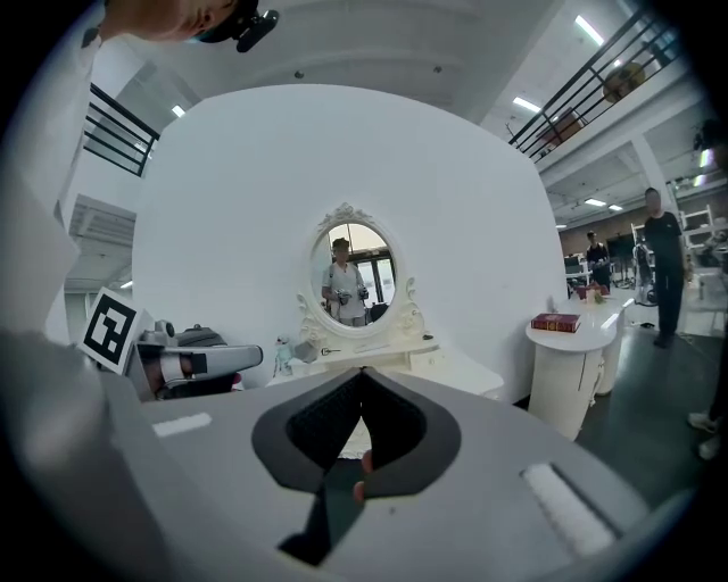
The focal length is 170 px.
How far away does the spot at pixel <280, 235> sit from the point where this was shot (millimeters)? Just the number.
891
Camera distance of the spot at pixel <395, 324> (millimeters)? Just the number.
892
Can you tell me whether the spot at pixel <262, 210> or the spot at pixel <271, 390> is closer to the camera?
spot at pixel <271, 390>
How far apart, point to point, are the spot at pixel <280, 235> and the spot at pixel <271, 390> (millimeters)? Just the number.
982
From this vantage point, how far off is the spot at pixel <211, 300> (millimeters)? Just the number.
881
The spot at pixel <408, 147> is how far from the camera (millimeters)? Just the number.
929
